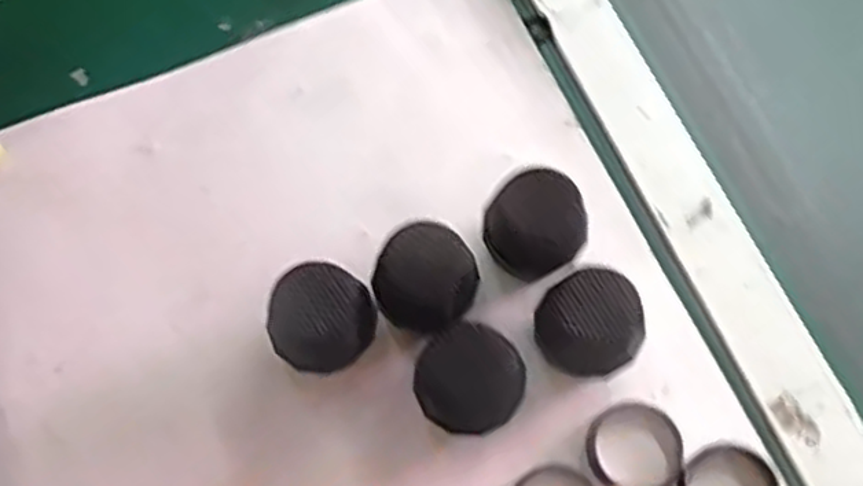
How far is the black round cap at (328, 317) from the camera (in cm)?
41.4
